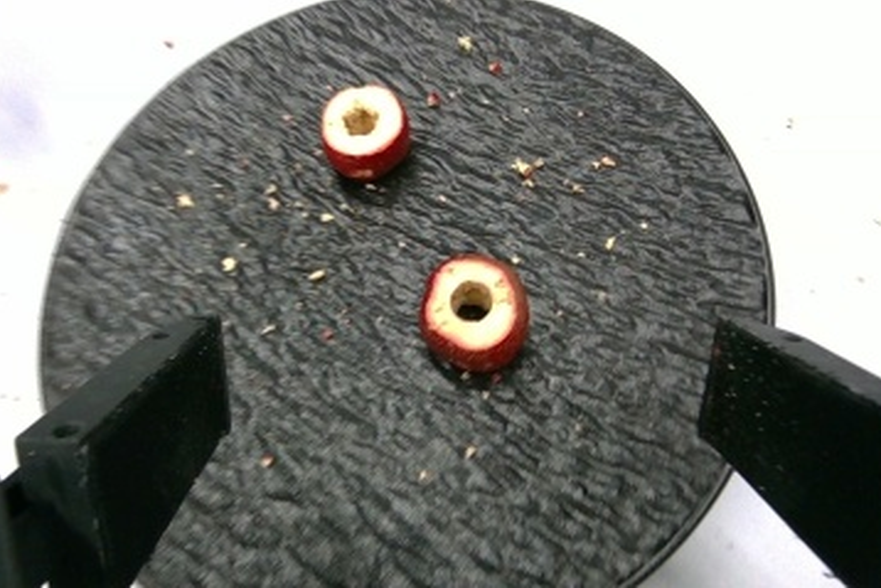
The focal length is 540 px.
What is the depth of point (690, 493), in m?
0.120
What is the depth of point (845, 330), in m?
0.150
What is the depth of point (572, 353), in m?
0.147
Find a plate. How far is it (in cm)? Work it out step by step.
Pixel: (301, 414)
Edge pixels: (47, 292), (773, 292)
Apparent size = 773 − 47 = 726 px
Physical size ≈ 20.6 cm
Distance = focal length × physical size / apparent size = 540 × 20.6 / 726 = 15.3 cm
